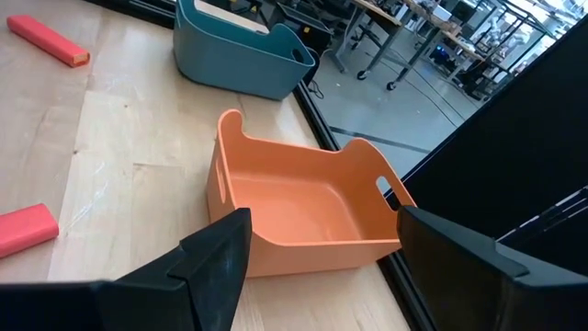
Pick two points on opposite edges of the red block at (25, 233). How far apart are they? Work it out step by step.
Real size ≈ 2.5 cm
Opposite edges: (17, 211), (30, 246)
Size in pixels = √((30 − 17)² + (246 − 211)²) = 37 px
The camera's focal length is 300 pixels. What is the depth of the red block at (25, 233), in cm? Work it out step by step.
Depth = focal length × real size / size in pixels = 300 × 2.5 / 37 = 20.3 cm
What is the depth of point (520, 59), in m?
4.51
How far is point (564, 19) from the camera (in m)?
4.18
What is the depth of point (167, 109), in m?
0.35
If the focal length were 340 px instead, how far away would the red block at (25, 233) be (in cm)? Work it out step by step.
Depth = focal length × real size / size in pixels = 340 × 2.5 / 37 = 23.0 cm
